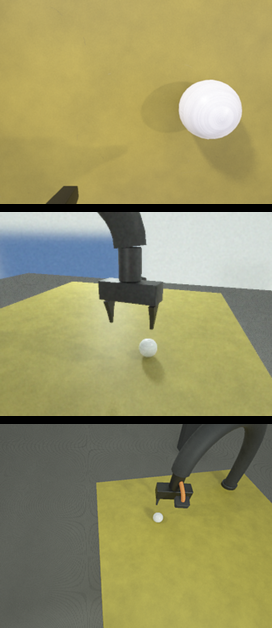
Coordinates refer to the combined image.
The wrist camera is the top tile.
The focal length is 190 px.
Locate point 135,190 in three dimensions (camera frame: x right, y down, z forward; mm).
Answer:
(0, 94, 203)

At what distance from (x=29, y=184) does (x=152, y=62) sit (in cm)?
17.6

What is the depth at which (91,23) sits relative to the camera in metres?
0.160

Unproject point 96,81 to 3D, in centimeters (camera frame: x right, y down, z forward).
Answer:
(-3.5, -1.8, 17.3)

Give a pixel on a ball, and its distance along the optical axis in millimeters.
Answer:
[210, 109], 134 millimeters

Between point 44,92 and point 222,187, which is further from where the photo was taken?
point 222,187

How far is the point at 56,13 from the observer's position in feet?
0.517

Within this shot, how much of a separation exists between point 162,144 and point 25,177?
14.5 centimetres

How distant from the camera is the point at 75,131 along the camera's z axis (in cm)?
18.4

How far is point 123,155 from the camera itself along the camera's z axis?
7.56 inches

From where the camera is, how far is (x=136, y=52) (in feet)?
0.549

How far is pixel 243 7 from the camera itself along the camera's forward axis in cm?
16.1

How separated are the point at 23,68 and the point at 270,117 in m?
0.237

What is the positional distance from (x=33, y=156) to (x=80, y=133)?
54 mm

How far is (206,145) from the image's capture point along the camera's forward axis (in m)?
0.192

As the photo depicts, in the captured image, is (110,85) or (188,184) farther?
(188,184)

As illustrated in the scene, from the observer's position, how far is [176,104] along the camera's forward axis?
180 mm

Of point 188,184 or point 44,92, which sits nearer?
point 44,92
